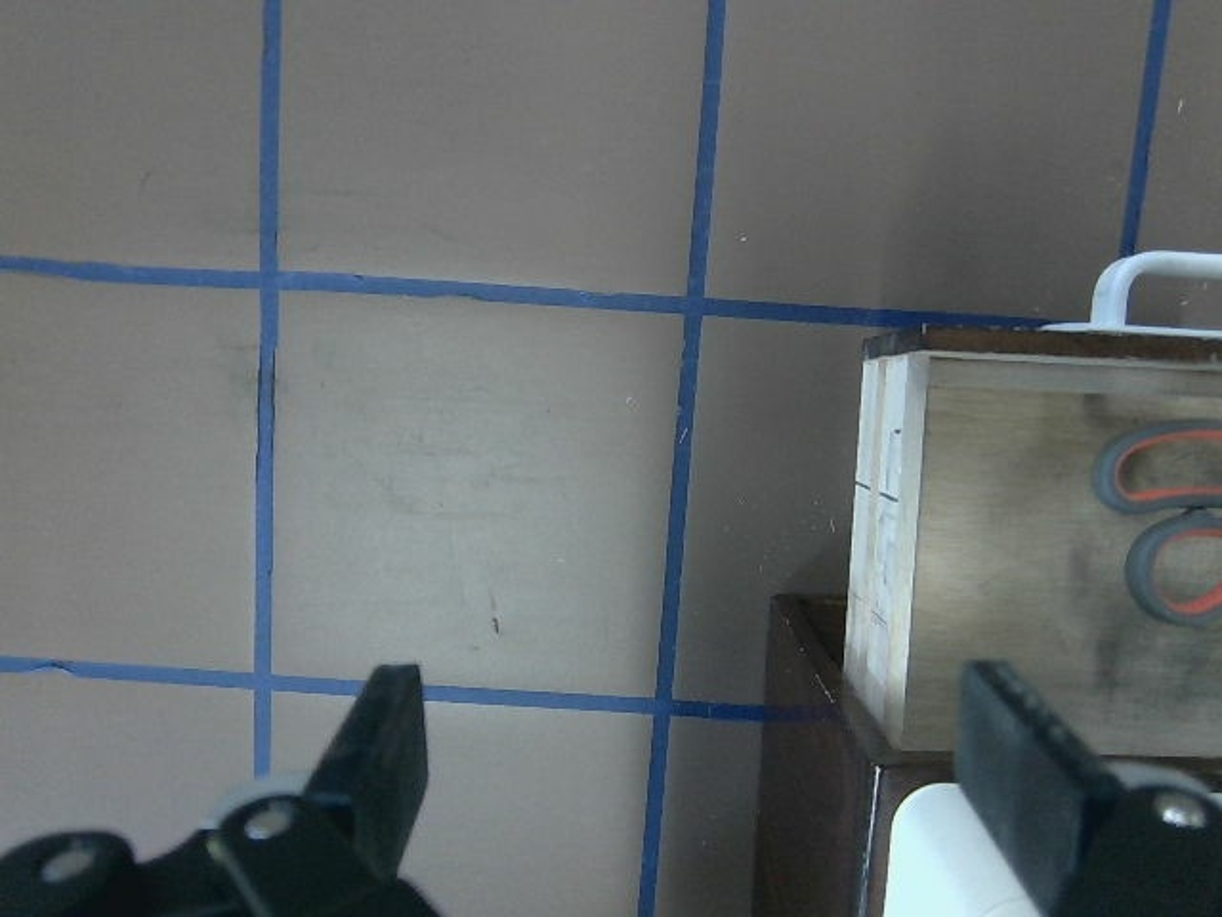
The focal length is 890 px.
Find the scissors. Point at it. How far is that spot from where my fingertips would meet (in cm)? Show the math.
Where the fingertips would meet: at (690, 673), depth ≈ 15.9 cm
Scissors: at (1127, 488), depth ≈ 39.1 cm
Ahead = object depth − fingertip depth = 39.1 − 15.9 = 23.2 cm
Right of the fingertips ≈ 20.9 cm
Down from the fingertips ≈ -2.5 cm
Distance = √(ahead² + right² + down²) = √(23.2² + 20.9² + (-2.5)²) = 31.3 cm
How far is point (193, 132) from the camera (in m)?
0.492
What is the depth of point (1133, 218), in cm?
49.9
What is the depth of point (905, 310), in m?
0.505
